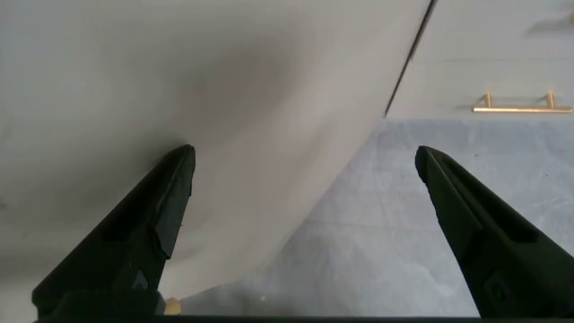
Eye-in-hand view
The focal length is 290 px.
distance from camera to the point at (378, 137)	77cm
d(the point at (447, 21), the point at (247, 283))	66cm
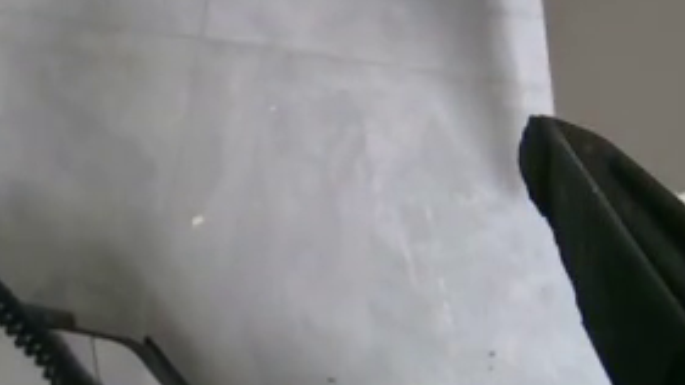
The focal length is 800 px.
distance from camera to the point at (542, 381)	80cm
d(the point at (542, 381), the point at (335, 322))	19cm
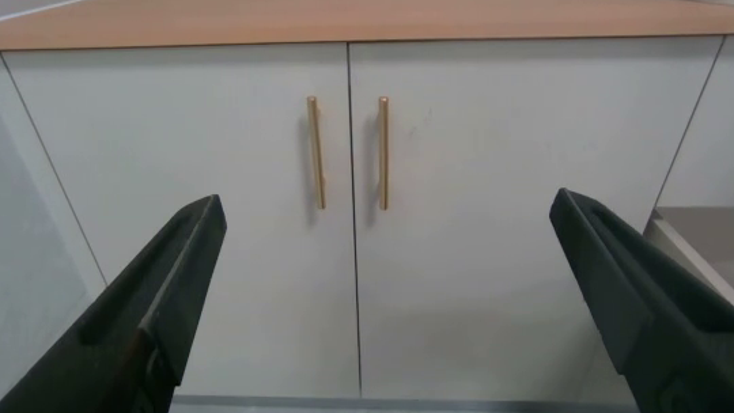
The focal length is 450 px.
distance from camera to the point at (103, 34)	48cm
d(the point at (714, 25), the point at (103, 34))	64cm
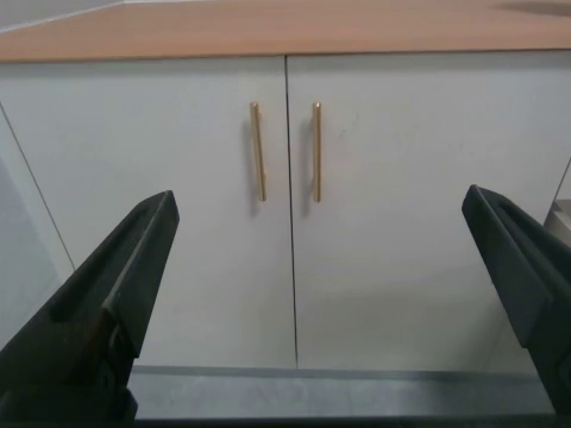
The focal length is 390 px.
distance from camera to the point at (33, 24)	66cm
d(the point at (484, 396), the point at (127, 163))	91cm
